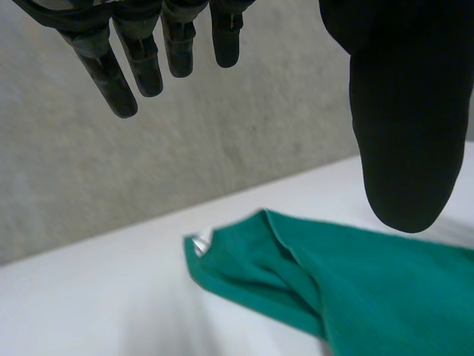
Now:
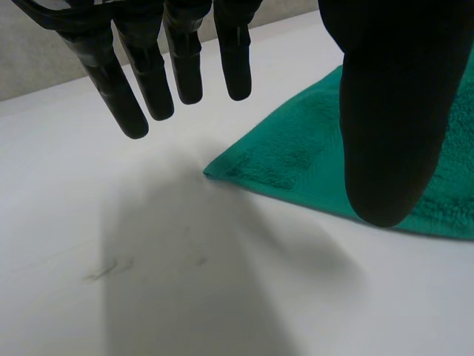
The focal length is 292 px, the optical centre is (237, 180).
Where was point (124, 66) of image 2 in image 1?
[128, 228]
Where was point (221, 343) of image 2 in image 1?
out of view
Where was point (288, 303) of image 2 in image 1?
out of view
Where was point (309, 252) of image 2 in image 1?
out of view
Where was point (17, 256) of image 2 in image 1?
out of view
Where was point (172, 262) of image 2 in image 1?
out of view
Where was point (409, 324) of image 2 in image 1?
out of view
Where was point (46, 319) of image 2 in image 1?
out of view
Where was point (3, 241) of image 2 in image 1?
out of view
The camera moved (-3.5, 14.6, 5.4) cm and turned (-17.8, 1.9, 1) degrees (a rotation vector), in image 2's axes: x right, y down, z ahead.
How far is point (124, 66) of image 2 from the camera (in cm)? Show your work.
Same point in image 1: (128, 228)
Lens distortion: small
Without the rotation = (128, 228) rotated by (17.8, -1.9, -1) degrees = (117, 139)
Shift in y = 139 − 66 = 73 px
Pixels from centre = 139 − 180 = -41 px
Depth = (focal length × move down − pixels from centre × move ahead) / shift = (292 × 14.6 − (-41) × 5.4) / 73 = (4263.2 − (-221.4)) / 73 = 4484.6 / 73 = 61.4 cm
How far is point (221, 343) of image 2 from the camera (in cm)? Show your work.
Same point in image 1: out of view, so can't triangulate
Estimated depth ≈ 11.5 cm
